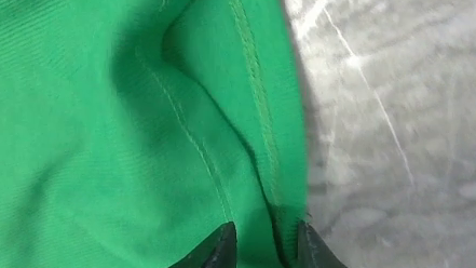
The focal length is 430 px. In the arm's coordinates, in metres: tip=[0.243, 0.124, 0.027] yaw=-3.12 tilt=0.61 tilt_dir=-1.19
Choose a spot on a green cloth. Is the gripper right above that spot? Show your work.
Green cloth: at (114, 98)
Going straight down, the gripper lands at: (273, 223)
Offset right in the picture ≈ -0.049 m
Offset up in the picture ≈ 0.046 m
Picture right, in the arm's axes = (cos(yaw), sin(yaw)) = (cos(-3.12), sin(-3.12)) = (-1.000, -0.022)
Picture up, in the arm's axes = (-sin(yaw), cos(yaw)) = (0.022, -1.000)
Move = offset right * picture right + offset up * picture up = -0.049 * (-1.000, -0.022) + 0.046 * (0.022, -1.000) = (0.050, -0.045) m
Goal = tip + move = (0.243, 0.124) + (0.050, -0.045) = (0.293, 0.079) m
Length of the move = sqrt(0.050^2 + (-0.045)^2) = 0.067 m
Lined up (within 0.02 m)? 0.067 >= 0.02, so no
